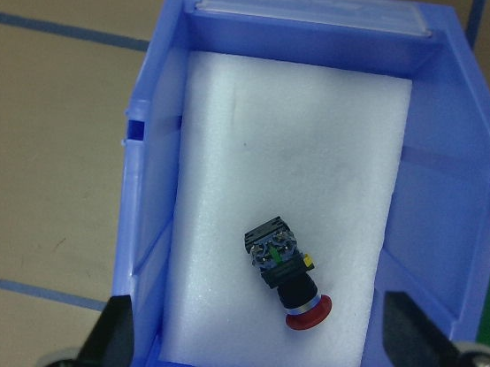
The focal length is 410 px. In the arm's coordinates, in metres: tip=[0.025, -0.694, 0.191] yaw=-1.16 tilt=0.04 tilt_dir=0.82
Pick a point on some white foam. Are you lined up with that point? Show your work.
White foam: pixel (295, 141)
Going straight down, the gripper lands at: (243, 212)
Error right in the picture: about 0.041 m
Error up in the picture: about 0.055 m
Picture right, in the arm's axes = (cos(yaw), sin(yaw)) = (cos(-1.16), sin(-1.16)) = (0.399, -0.917)
Picture up, in the arm's axes = (-sin(yaw), cos(yaw)) = (0.917, 0.399)
Move = error right * picture right + error up * picture up = 0.041 * (0.399, -0.917) + 0.055 * (0.917, 0.399) = (0.067, -0.016) m
Target = tip + move = (0.025, -0.694) + (0.067, -0.016) = (0.092, -0.710) m
Length of the move = sqrt(0.067^2 + (-0.016)^2) = 0.069 m
Lined up (within 0.02 m)? 0.069 >= 0.02, so no
